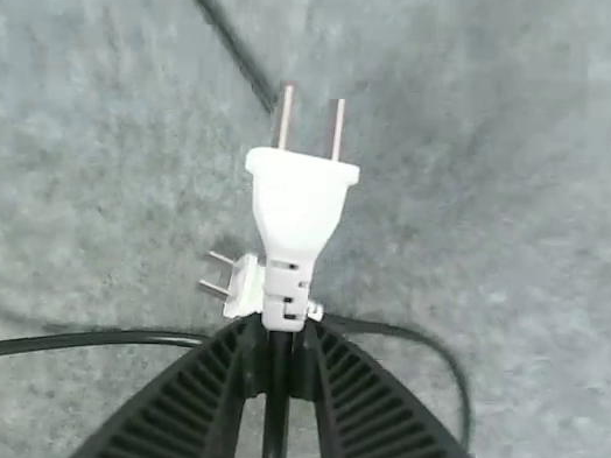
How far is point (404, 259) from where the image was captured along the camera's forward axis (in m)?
0.226

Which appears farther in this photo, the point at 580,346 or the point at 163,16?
the point at 580,346

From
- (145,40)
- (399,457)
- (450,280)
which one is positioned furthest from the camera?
(450,280)

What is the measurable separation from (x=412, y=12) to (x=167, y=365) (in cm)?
17.2

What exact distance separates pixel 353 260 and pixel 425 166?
1.98 inches

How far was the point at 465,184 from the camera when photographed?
0.750 feet

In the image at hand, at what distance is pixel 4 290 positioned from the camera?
194 mm

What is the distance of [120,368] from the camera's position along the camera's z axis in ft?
0.674

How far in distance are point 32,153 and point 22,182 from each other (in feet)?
0.036

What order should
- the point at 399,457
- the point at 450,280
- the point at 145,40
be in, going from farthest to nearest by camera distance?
the point at 450,280 → the point at 145,40 → the point at 399,457

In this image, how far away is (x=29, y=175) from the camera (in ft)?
0.629

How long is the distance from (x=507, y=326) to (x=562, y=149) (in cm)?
8.4

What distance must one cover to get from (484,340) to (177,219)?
14.7cm

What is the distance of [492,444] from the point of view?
0.809 ft

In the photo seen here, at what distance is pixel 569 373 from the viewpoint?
0.826ft

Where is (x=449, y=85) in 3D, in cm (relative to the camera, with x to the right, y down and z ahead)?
(6.0, -6.0, 22.2)

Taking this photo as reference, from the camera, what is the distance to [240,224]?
20.9 cm

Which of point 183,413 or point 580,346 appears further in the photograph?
point 580,346

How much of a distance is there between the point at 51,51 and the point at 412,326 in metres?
0.177

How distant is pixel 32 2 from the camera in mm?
186

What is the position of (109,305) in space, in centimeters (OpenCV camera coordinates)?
(-7.5, 2.9, 20.2)

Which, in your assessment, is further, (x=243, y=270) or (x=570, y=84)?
(x=570, y=84)

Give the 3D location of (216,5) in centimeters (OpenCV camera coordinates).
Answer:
(-3.3, -8.2, 19.9)
